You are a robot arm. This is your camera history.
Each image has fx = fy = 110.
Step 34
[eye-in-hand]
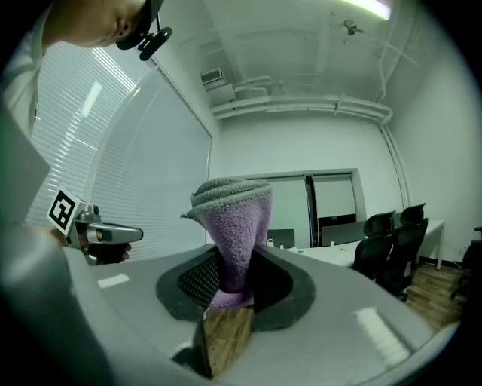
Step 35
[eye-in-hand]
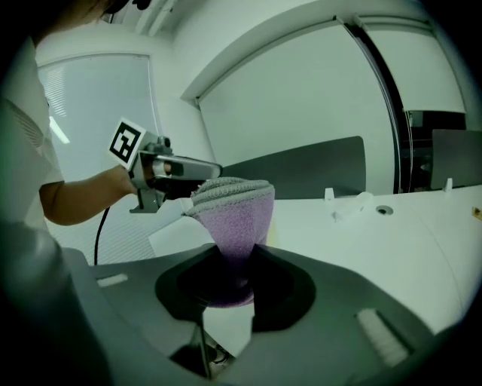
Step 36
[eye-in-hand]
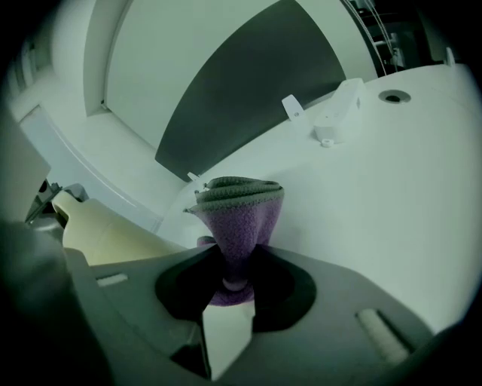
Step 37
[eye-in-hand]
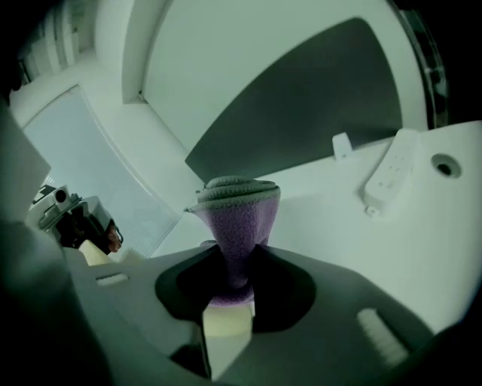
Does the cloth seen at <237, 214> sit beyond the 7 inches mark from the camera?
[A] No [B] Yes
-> A
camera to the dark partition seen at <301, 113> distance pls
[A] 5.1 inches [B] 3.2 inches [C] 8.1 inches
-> C
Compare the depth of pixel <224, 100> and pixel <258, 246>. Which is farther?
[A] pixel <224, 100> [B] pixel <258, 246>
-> A
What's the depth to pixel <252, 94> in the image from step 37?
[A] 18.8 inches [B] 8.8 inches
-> B
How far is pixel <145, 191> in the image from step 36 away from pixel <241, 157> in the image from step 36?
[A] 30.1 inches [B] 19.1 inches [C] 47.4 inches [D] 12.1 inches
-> A
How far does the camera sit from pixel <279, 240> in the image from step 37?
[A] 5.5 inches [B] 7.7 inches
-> B
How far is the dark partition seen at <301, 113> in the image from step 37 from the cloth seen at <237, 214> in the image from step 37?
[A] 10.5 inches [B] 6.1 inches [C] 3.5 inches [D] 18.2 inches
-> A
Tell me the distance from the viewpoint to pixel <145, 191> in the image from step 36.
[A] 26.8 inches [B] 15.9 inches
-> A
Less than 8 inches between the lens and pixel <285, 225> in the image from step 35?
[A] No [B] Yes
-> A
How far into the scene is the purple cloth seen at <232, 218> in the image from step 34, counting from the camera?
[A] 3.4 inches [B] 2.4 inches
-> A
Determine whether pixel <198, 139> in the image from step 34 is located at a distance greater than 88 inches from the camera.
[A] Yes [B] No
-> B
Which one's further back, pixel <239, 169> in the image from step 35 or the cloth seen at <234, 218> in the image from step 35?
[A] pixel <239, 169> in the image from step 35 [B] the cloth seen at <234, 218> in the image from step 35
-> A
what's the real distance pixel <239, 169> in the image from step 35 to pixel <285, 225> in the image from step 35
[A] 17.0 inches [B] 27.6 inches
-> A
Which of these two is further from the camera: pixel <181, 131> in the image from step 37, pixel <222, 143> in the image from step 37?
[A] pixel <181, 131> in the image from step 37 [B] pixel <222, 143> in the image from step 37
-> A
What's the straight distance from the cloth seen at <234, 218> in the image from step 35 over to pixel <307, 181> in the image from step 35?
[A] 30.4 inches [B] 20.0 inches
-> B
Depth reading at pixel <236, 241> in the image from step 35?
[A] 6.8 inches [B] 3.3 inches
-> B
